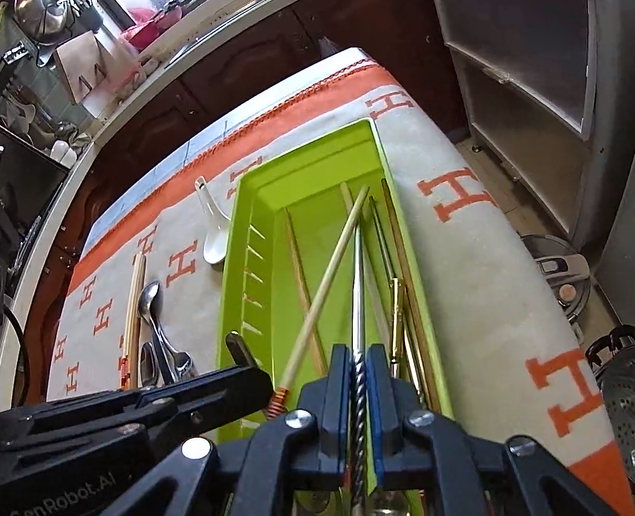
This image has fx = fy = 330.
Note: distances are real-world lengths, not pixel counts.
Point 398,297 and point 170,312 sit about 8.8 inches from each other.
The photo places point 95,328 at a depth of 14.7 inches.
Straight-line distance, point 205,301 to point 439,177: 8.5 inches.
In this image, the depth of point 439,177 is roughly 8.9 inches.
